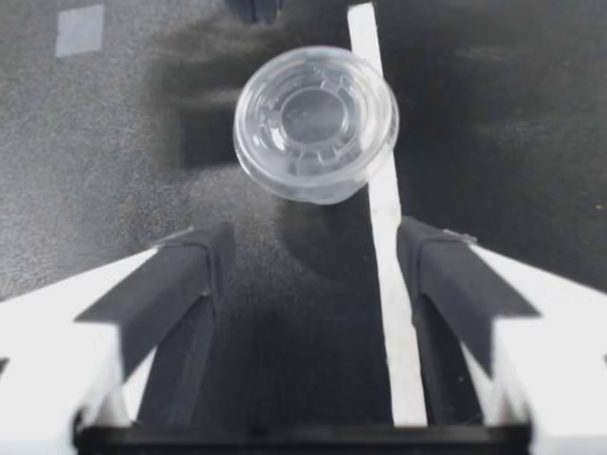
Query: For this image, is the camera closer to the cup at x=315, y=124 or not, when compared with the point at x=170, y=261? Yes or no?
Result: no
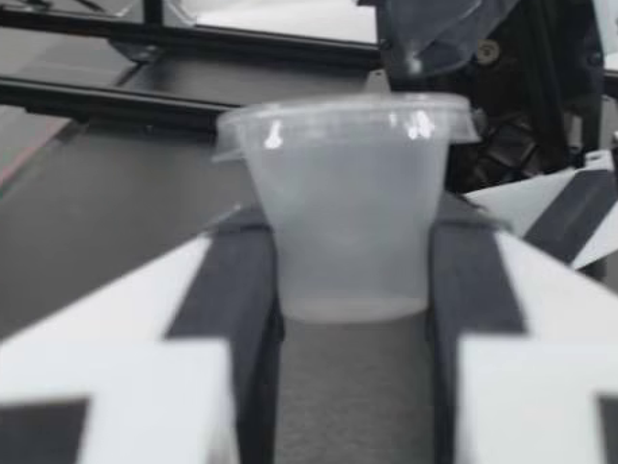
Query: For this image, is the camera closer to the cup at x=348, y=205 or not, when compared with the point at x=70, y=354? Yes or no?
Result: no
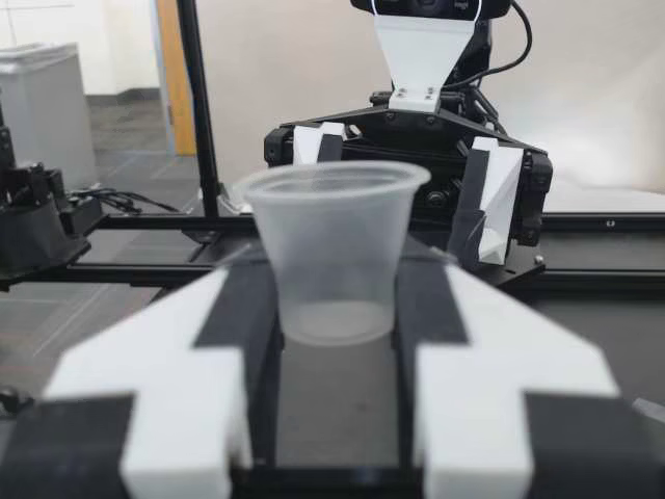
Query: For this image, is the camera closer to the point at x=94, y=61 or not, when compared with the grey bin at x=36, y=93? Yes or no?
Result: no
